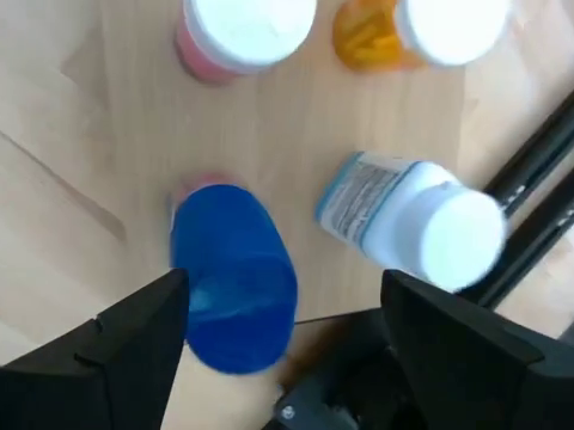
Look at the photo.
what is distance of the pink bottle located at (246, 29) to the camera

11.2 centimeters

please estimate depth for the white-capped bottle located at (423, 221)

14.7 centimeters

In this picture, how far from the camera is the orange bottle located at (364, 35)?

17.7 centimeters

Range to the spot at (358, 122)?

21.6 centimeters

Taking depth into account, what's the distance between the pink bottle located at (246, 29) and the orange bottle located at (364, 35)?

8.4 centimeters

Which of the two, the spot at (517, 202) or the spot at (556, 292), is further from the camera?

the spot at (556, 292)

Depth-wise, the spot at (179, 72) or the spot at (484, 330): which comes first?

the spot at (484, 330)

